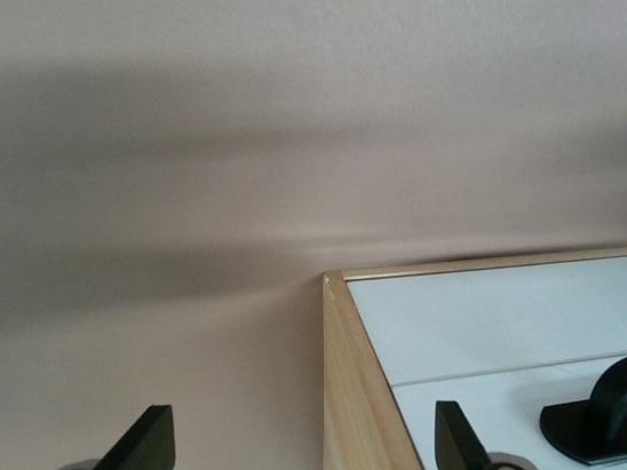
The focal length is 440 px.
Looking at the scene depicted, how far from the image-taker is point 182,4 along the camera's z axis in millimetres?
228

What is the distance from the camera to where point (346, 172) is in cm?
27.7

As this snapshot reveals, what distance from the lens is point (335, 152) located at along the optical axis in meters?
0.271

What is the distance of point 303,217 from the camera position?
0.285 m

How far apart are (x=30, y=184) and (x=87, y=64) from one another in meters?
0.074

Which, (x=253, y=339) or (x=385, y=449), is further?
(x=253, y=339)

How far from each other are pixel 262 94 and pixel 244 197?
0.202 feet

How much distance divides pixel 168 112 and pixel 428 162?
159mm

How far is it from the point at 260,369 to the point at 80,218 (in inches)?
6.24

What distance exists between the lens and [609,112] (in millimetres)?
290

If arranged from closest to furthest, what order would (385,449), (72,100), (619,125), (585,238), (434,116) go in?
(385,449) < (72,100) < (434,116) < (619,125) < (585,238)

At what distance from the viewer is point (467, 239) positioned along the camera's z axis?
31.1cm

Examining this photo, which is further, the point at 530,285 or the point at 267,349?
the point at 267,349

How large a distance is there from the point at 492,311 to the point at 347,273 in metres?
0.096

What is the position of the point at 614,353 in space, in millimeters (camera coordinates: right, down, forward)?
(159, 63, 224)

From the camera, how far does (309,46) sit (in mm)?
245

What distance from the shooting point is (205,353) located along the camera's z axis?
0.313m

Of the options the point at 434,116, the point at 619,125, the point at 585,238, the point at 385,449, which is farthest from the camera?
the point at 585,238

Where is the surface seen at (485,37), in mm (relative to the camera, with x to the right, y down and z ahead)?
(102, -117, 258)

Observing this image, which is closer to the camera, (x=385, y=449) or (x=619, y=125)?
(x=385, y=449)

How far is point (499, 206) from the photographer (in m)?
0.304

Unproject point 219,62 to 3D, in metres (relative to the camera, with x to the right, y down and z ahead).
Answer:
(-0.050, -0.093, 0.242)

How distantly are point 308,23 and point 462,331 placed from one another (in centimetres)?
18.9
